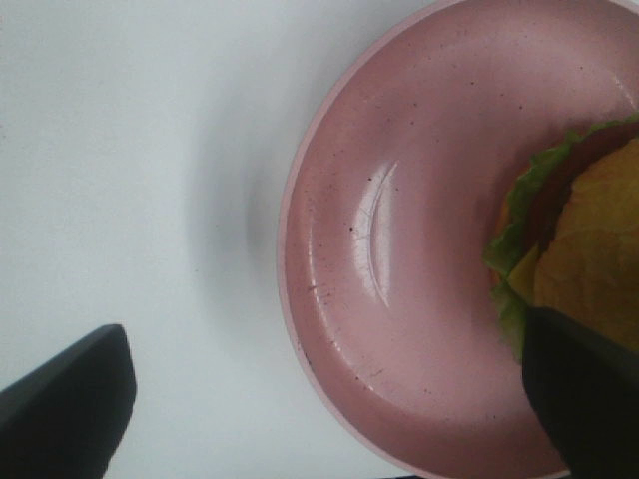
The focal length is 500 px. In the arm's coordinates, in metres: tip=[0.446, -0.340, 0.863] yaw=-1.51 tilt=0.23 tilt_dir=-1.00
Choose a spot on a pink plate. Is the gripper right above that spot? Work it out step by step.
Pink plate: at (417, 142)
Going straight down, the gripper lands at: (280, 259)
Offset right in the picture ≈ 0.061 m
Offset up in the picture ≈ 0.046 m
Picture right, in the arm's axes = (cos(yaw), sin(yaw)) = (cos(-1.51), sin(-1.51)) = (0.061, -0.998)
Picture up, in the arm's axes = (-sin(yaw), cos(yaw)) = (0.998, 0.061)
Move = offset right * picture right + offset up * picture up = 0.061 * (0.061, -0.998) + 0.046 * (0.998, 0.061) = (0.050, -0.058) m
New position = tip + move = (0.446, -0.340) + (0.050, -0.058) = (0.496, -0.398) m
Distance to move = sqrt(0.050^2 + (-0.058)^2) = 0.077 m
Lined up (within 0.02 m)? 0.077 >= 0.02, so no
